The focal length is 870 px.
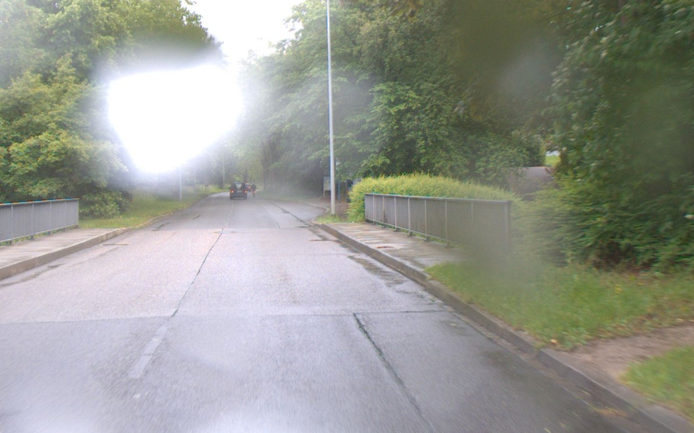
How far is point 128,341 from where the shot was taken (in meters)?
8.54

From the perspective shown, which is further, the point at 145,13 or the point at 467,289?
the point at 145,13

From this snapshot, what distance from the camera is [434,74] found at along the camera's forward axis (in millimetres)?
36274

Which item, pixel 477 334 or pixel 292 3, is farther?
pixel 292 3

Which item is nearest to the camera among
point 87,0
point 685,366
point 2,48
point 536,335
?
point 685,366

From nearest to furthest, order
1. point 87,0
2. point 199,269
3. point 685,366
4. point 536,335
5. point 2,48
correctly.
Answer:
point 685,366
point 536,335
point 199,269
point 2,48
point 87,0

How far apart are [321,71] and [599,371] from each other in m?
30.9

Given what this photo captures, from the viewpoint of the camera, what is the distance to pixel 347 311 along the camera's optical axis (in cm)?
1055

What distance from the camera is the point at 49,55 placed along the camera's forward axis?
126ft

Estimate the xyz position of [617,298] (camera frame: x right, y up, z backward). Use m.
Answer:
(2.81, -0.81, -9.15)

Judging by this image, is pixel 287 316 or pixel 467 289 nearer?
pixel 287 316

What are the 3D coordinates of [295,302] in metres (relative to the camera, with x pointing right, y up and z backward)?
(-0.68, -1.07, -11.41)

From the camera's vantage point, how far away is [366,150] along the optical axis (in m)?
37.3

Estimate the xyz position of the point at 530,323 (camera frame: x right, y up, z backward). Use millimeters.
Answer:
(1826, -1008, -8762)

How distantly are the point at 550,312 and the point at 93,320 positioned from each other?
5065 mm

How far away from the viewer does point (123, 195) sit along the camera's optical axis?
4236 cm

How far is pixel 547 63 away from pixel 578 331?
515 cm

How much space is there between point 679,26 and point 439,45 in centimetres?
2863

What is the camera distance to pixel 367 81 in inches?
1523

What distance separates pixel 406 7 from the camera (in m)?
14.7

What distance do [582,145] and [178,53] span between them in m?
39.5

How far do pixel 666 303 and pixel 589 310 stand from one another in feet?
2.85

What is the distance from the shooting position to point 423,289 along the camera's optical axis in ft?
42.3
